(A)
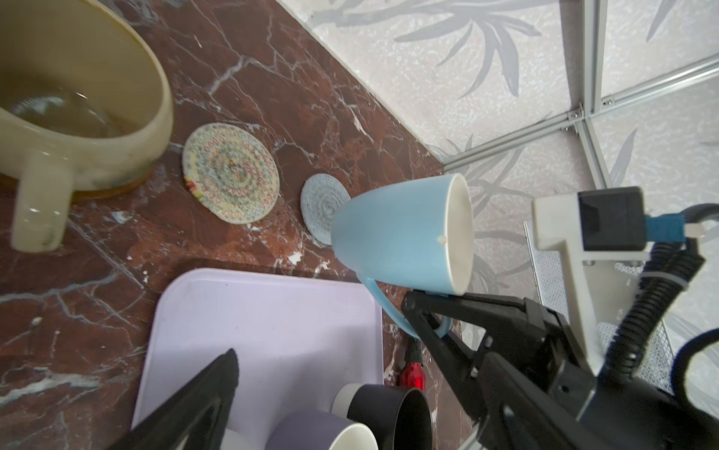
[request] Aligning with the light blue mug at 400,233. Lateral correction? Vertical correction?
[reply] 1.2 inches to the right, 0.2 inches up.
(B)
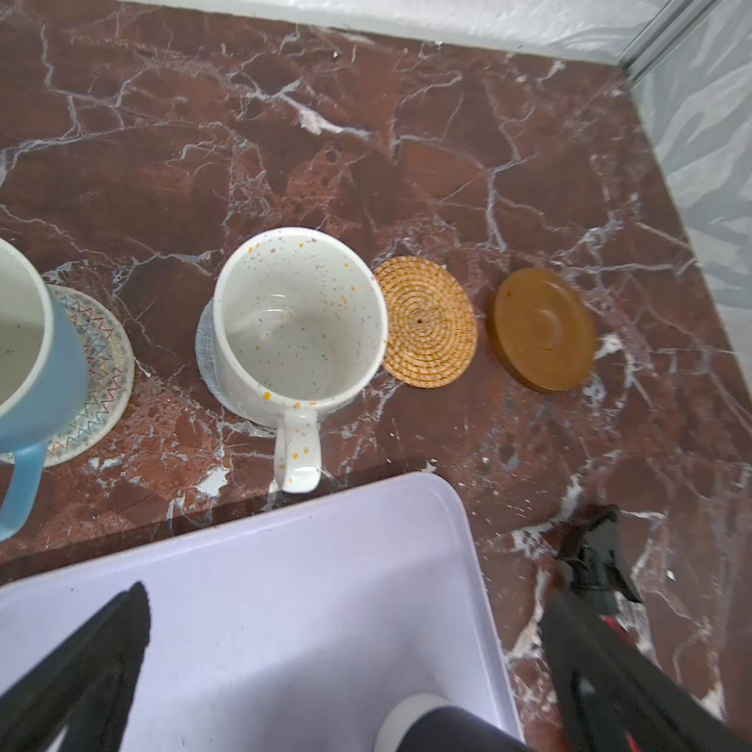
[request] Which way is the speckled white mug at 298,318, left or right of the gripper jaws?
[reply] Left.
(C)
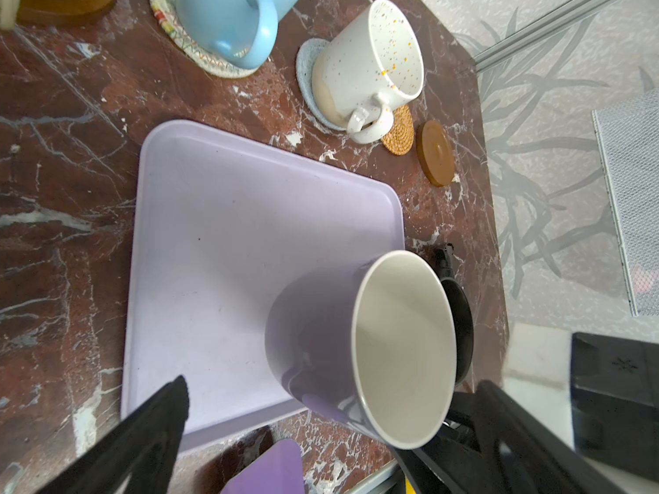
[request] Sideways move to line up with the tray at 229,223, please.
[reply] 3.2 inches to the left.
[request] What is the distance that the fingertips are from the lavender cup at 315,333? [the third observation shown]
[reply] 2.0 inches.
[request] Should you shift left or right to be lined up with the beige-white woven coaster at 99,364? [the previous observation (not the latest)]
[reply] Left.
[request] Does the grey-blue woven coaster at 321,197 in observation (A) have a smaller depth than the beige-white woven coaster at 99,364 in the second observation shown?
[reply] Nope.
